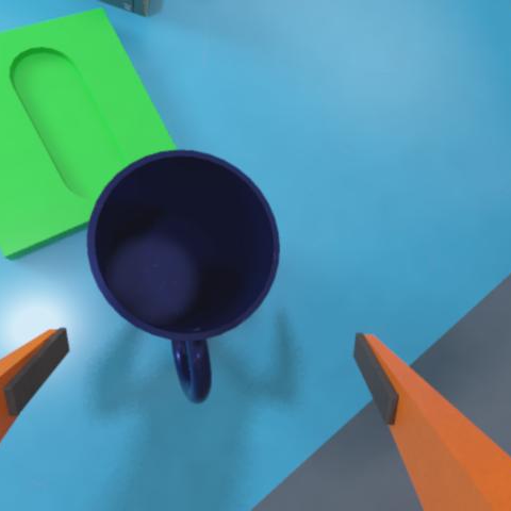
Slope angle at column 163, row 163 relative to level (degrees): 90
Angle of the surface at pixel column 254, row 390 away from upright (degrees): 90
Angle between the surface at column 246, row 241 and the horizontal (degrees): 90
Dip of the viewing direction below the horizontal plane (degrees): 69
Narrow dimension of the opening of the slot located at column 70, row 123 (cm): 4
